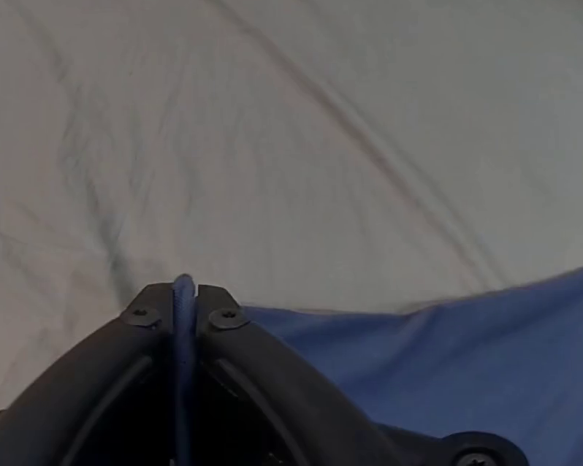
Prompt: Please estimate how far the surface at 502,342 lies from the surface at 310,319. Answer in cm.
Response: 12.4 centimeters

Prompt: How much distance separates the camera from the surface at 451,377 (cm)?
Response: 22.1 centimeters

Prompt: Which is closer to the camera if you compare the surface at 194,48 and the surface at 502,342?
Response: the surface at 502,342

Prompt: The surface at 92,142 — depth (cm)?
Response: 22.3 centimeters

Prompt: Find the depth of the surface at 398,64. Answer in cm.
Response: 33.8 centimeters

